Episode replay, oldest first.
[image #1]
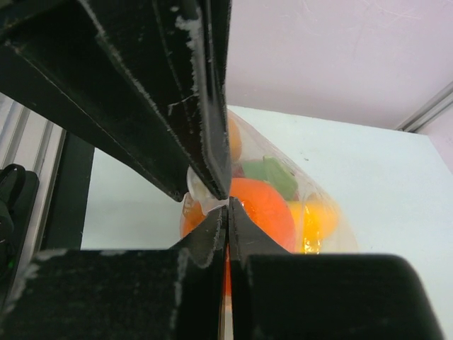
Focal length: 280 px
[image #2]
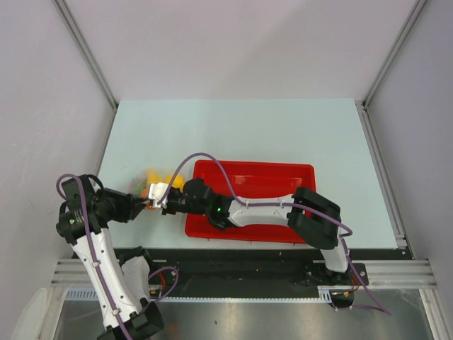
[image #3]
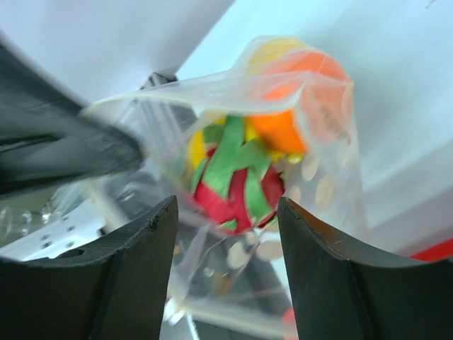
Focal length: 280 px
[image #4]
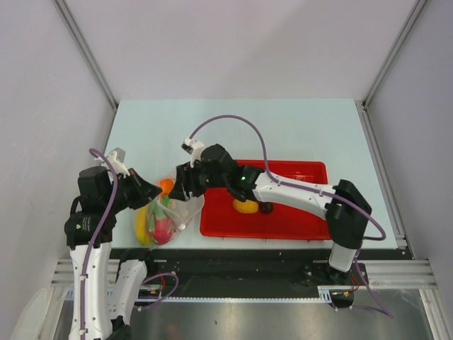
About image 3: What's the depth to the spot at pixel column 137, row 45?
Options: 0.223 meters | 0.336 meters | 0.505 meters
0.505 meters
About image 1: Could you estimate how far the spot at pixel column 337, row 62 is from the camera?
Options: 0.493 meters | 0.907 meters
0.493 meters
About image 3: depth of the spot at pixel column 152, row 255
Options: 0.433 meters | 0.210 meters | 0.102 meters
0.102 meters
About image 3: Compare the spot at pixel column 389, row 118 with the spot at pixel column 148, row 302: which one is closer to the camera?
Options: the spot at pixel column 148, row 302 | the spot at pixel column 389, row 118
the spot at pixel column 148, row 302
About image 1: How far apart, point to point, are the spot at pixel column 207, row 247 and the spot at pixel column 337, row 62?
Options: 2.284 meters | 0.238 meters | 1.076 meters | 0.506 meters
0.506 meters
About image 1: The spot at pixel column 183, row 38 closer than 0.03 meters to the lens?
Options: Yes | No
No
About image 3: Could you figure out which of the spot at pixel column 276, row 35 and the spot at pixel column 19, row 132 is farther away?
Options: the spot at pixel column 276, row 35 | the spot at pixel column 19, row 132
the spot at pixel column 276, row 35
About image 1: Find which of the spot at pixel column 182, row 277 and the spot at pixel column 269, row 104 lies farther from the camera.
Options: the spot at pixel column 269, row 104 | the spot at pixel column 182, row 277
the spot at pixel column 269, row 104
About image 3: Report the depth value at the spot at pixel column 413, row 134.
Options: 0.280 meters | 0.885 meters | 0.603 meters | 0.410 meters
0.280 meters
